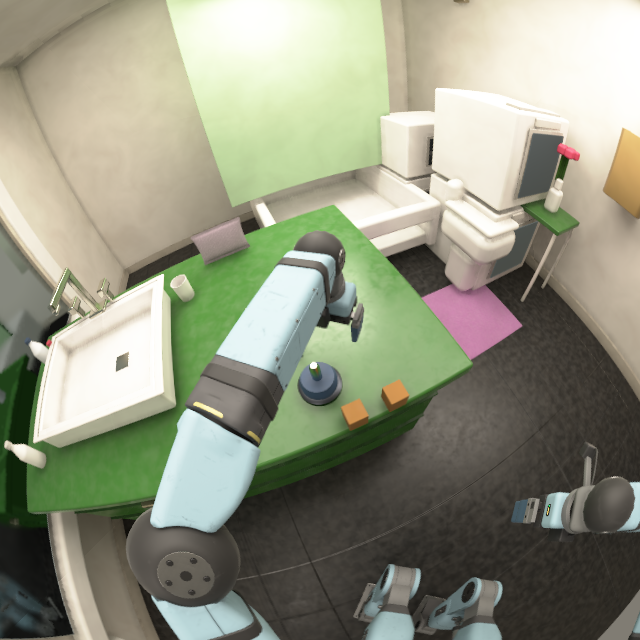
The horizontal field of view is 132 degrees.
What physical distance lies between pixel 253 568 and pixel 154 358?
1.259 m

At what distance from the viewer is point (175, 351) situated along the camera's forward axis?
0.871 m

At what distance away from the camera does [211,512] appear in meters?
0.166

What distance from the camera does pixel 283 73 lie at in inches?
54.48

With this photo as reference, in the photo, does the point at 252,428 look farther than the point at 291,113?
No

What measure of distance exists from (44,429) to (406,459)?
5.497ft

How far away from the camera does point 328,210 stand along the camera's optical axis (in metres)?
1.263

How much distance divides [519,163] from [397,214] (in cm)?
91.7

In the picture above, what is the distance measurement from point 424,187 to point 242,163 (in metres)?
1.542

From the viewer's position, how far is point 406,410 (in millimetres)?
892

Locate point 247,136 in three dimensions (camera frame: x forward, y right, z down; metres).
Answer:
(1.667, -0.529, -1.339)

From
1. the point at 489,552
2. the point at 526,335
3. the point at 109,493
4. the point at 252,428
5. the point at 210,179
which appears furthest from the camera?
the point at 210,179

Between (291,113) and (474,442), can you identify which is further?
(291,113)

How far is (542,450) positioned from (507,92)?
2.641 m

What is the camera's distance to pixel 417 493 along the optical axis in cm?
119.3

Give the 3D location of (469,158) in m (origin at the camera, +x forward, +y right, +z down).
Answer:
(1.360, 0.941, -1.016)

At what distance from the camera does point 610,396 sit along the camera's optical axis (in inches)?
46.26

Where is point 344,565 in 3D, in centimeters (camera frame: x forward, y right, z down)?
(100.8, 12.4, 124.0)

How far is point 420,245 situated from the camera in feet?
7.642

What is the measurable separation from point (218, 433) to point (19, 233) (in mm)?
2116

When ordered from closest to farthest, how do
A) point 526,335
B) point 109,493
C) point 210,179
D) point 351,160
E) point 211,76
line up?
point 109,493 → point 211,76 → point 526,335 → point 351,160 → point 210,179

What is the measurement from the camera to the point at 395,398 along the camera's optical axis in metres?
0.621

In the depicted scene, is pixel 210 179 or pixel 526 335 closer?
pixel 526 335
